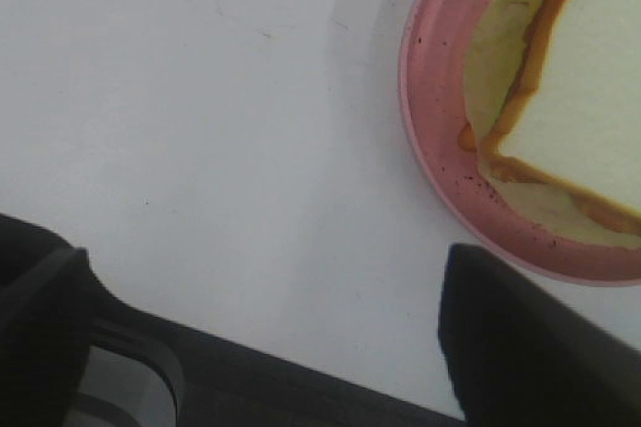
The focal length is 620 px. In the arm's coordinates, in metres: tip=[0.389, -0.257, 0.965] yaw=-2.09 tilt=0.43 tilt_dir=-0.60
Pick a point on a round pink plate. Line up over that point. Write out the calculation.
Round pink plate: at (434, 105)
Where the gripper would land: (243, 213)
Offset right in the image ≈ 0.106 m
Offset up in the image ≈ 0.059 m
Image right, in the arm's axes = (cos(yaw), sin(yaw)) = (cos(-2.09), sin(-2.09)) = (-0.496, -0.868)
Image up, in the arm's axes = (-sin(yaw), cos(yaw)) = (0.868, -0.496)
Move = offset right * image right + offset up * image up = 0.106 * (-0.496, -0.868) + 0.059 * (0.868, -0.496) = (-0.001, -0.121) m
Goal = tip + move = (0.389, -0.257) + (-0.001, -0.121) = (0.388, -0.378) m
Length of the move = sqrt((-0.001)^2 + (-0.121)^2) = 0.121 m
Lined up to begin with (within 0.02 m)? 0.121 >= 0.02, so no
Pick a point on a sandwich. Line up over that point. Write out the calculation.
Sandwich: at (595, 81)
Where the gripper would land: (243, 213)
Offset right in the image ≈ 0.168 m
Offset up in the image ≈ 0.066 m
Image right, in the arm's axes = (cos(yaw), sin(yaw)) = (cos(-2.09), sin(-2.09)) = (-0.496, -0.868)
Image up, in the arm's axes = (-sin(yaw), cos(yaw)) = (0.868, -0.496)
Move = offset right * image right + offset up * image up = 0.168 * (-0.496, -0.868) + 0.066 * (0.868, -0.496) = (-0.026, -0.179) m
Goal = tip + move = (0.389, -0.257) + (-0.026, -0.179) = (0.363, -0.436) m
Length of the move = sqrt((-0.026)^2 + (-0.179)^2) = 0.181 m
Lined up to begin with (within 0.02 m)? 0.181 >= 0.02, so no
